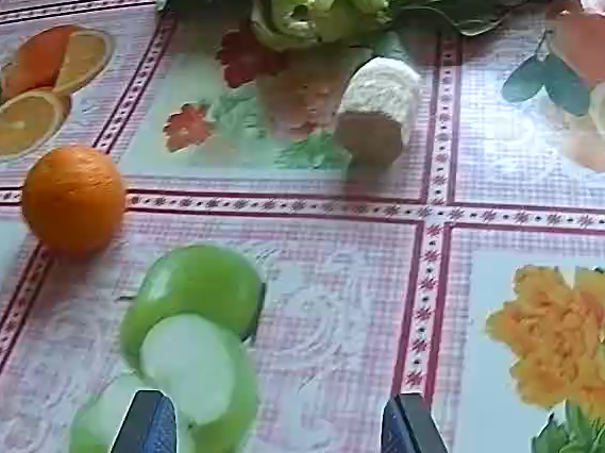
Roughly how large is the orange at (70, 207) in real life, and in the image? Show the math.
Physical size ≈ 3.3 cm
Edge pixels: (60, 251), (86, 148)
Size in the image = √((86 - 60)² + (251 - 148)²) = 106 px
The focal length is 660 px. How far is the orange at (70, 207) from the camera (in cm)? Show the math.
Depth = focal length · physical size / size in the image = 660 · 3.3 / 106 = 20.5 cm
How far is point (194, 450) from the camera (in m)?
0.154
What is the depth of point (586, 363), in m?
0.144
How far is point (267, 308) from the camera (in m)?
0.176
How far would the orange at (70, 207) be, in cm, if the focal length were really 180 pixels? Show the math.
Depth = focal length · physical size / size in the image = 180 · 3.3 / 106 = 5.6 cm
